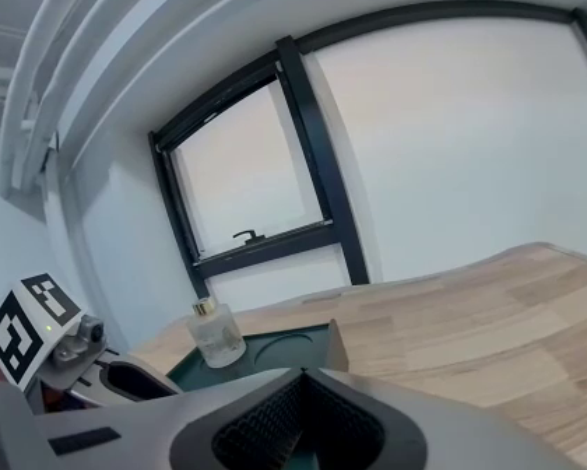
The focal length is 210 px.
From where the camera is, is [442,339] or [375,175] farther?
[375,175]

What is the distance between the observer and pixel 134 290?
947 mm

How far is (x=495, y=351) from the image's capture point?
0.173 metres

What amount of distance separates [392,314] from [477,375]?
209mm

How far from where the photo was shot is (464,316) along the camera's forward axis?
0.266 m

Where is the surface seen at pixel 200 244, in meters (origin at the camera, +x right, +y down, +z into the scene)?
(-0.506, 0.042, 1.113)

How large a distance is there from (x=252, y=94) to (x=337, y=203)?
2.107ft

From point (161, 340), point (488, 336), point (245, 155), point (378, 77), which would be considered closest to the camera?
point (488, 336)

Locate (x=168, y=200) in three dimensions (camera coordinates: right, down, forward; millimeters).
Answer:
(-663, -192, 1055)

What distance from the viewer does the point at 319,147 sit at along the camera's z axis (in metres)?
0.773

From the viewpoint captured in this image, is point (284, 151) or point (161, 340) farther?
point (284, 151)

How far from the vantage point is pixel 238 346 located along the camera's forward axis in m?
0.274

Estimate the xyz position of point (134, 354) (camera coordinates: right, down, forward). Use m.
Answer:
(-0.530, 0.371, 0.542)

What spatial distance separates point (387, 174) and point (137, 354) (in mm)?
1094

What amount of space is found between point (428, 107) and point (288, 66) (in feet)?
1.873

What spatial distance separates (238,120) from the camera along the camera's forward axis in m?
0.938

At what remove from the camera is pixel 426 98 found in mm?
675

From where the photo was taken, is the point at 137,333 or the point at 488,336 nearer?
the point at 488,336

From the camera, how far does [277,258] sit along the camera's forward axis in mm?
947

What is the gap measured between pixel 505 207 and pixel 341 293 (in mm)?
764

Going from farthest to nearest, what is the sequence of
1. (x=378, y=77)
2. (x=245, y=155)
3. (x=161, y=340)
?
(x=245, y=155)
(x=378, y=77)
(x=161, y=340)

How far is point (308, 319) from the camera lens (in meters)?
0.467

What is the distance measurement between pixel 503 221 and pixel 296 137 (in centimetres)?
92.2
